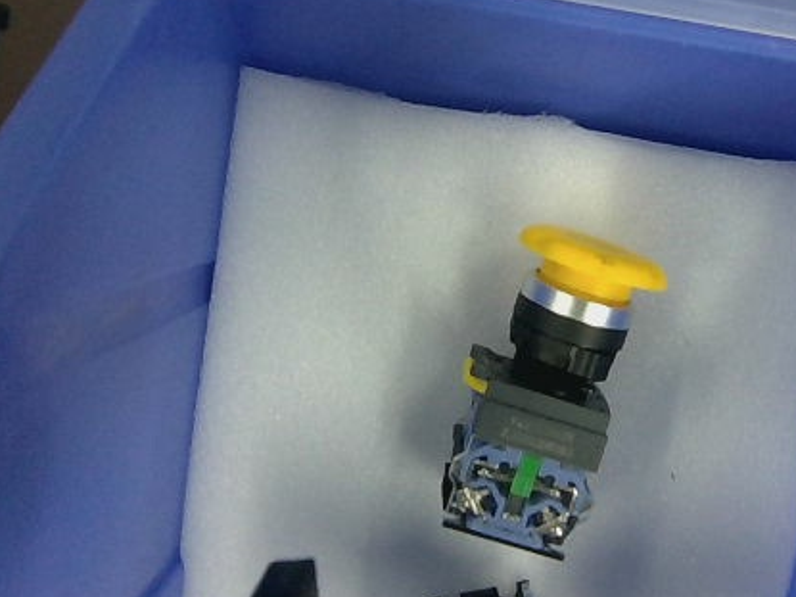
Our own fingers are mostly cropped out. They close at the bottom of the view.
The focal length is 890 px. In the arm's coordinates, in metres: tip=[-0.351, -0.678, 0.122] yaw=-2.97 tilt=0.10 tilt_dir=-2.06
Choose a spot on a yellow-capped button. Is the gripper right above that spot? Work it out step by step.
Yellow-capped button: at (561, 379)
Going straight down, the gripper lands at: (556, 490)
Gap right in the image ~ 0.002 m
Gap up in the image ~ 0.026 m
Image right, in the arm's axes = (cos(yaw), sin(yaw)) = (cos(-2.97), sin(-2.97)) = (-0.985, -0.171)
Image up, in the arm's axes = (-sin(yaw), cos(yaw)) = (0.171, -0.985)
Move = gap right * image right + gap up * image up = 0.002 * (-0.985, -0.171) + 0.026 * (0.171, -0.985) = (0.002, -0.026) m
Target = tip + move = (-0.351, -0.678) + (0.002, -0.026) = (-0.349, -0.704) m
Length of the move = sqrt(0.002**2 + (-0.026)**2) = 0.026 m
Lined up (within 0.02 m)? 0.026 >= 0.02, so no
